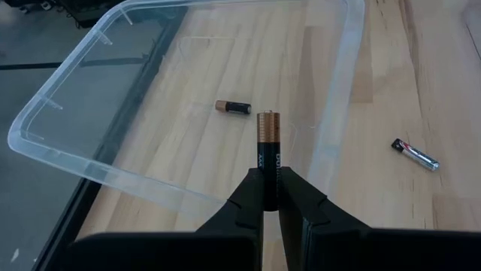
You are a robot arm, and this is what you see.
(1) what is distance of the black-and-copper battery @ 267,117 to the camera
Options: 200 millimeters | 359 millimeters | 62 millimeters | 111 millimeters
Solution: 111 millimeters
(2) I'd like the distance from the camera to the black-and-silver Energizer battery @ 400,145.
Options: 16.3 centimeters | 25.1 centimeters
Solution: 25.1 centimeters
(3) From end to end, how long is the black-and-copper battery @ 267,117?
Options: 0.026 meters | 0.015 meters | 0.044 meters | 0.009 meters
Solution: 0.044 meters
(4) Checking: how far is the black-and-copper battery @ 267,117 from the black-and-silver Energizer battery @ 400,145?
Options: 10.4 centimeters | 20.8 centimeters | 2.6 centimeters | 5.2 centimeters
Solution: 20.8 centimeters
